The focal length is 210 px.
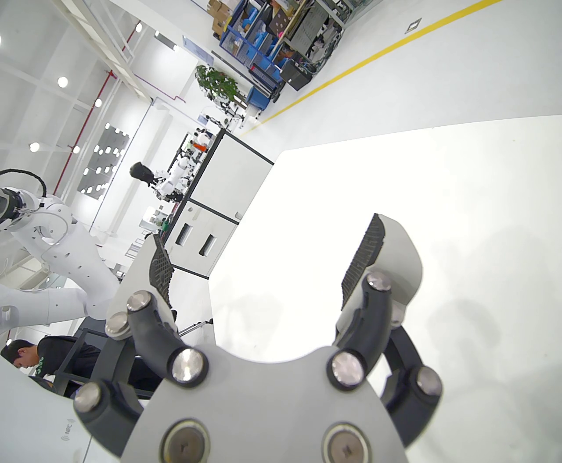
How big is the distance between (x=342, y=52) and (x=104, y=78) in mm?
5624

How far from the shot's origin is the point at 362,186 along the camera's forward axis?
36.4 cm

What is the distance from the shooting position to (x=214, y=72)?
401.3 cm

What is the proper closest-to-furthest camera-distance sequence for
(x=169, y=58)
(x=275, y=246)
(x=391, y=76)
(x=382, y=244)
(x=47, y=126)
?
(x=382, y=244), (x=275, y=246), (x=391, y=76), (x=47, y=126), (x=169, y=58)

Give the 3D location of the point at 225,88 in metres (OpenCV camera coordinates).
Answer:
(-0.922, -2.704, 4.084)

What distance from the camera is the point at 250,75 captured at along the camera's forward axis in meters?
3.928

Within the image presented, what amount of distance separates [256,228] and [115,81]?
6.519m

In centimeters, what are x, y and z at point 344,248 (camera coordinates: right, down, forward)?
(11.6, 3.9, 33.4)

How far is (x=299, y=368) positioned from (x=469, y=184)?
0.908 ft

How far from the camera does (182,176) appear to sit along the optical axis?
206.3 centimetres

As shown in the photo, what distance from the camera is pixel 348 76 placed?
83.54 inches

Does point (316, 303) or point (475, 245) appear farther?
point (316, 303)

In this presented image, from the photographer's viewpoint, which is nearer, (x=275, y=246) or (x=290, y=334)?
(x=290, y=334)

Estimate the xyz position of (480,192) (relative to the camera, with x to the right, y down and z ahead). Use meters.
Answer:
(0.220, -0.034, 0.205)

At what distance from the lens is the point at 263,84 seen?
12.458ft

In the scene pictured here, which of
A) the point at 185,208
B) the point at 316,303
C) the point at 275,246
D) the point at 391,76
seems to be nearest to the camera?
the point at 316,303

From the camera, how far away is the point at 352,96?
6.140ft

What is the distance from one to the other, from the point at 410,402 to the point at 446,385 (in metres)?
0.167

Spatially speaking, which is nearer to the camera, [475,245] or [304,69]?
[475,245]

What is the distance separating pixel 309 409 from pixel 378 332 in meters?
0.031

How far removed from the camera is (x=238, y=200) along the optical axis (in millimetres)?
1046

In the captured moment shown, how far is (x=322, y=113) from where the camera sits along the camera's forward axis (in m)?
2.248

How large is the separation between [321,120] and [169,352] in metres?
2.495
